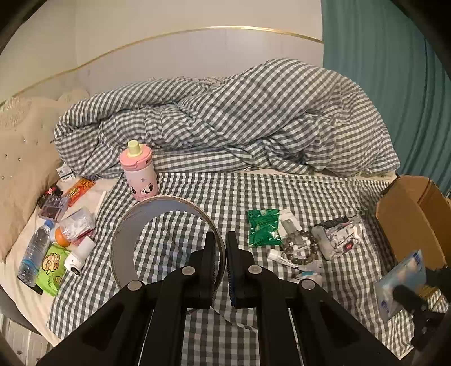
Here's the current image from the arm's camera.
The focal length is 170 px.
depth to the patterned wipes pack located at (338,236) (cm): 28.0
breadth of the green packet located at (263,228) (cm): 6.1
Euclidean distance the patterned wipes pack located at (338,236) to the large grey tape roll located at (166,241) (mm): 354
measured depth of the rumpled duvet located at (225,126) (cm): 43.2
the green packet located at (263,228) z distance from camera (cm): 34.0
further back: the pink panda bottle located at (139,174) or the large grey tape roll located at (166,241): pink panda bottle
